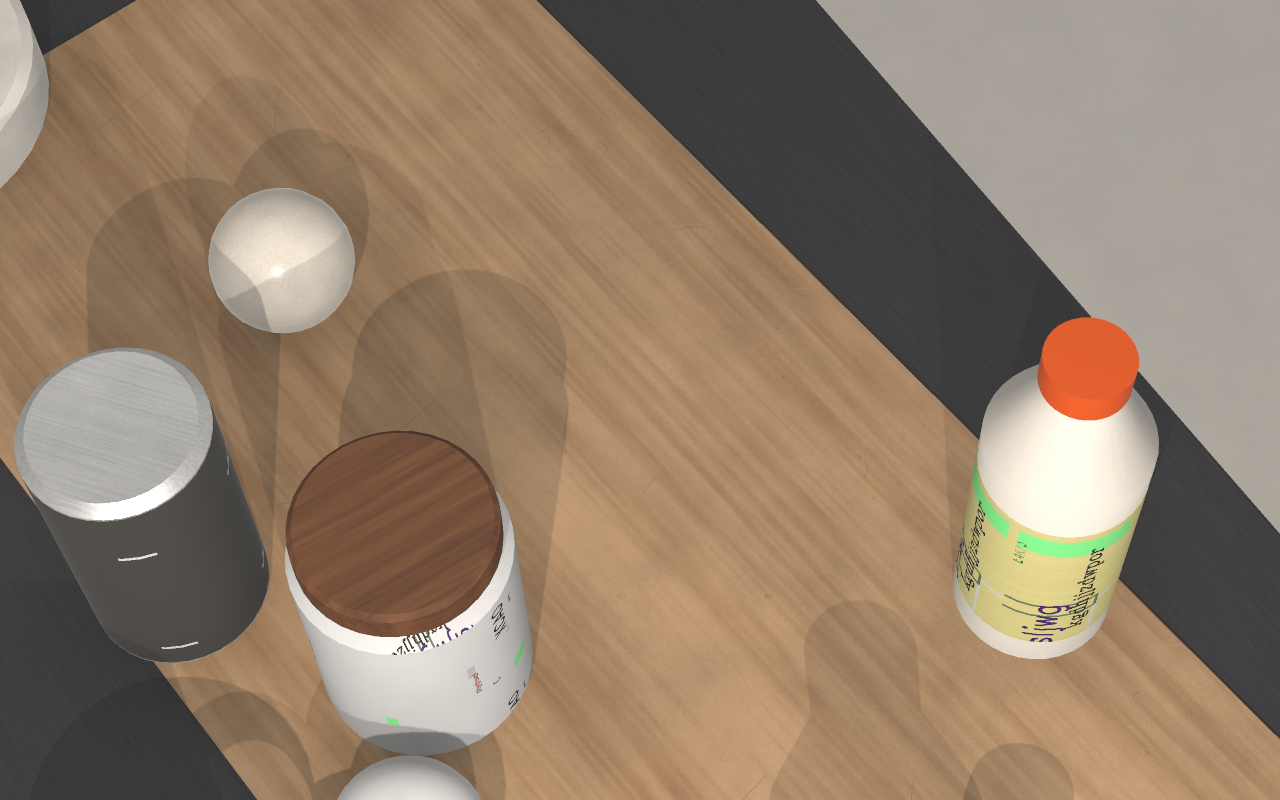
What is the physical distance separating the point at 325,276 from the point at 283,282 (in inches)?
0.66

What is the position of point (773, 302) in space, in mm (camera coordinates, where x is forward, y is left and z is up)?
(946, -53, 39)

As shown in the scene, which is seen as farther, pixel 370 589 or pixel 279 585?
pixel 279 585

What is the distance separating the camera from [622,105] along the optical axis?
0.997m

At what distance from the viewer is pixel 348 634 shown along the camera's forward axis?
0.772 m

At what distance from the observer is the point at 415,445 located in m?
0.787

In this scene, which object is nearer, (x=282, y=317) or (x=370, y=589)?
(x=370, y=589)

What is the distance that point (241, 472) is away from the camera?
35.98 inches

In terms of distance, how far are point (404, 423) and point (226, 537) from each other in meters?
0.118

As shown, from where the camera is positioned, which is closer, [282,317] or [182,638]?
[182,638]

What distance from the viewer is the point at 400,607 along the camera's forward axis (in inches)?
29.82

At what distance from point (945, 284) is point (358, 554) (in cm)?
29.7

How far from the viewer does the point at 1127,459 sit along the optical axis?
760 millimetres

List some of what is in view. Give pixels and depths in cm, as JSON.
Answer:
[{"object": "bottle", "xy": [1056, 494], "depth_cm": 76.3}, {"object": "jar", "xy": [410, 591], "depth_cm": 76.0}]

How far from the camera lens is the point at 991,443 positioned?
77.6cm

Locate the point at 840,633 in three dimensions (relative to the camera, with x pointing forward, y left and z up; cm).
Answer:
(87.2, -7.4, -8.6)

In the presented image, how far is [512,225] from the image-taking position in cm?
96.8

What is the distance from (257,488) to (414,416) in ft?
0.218
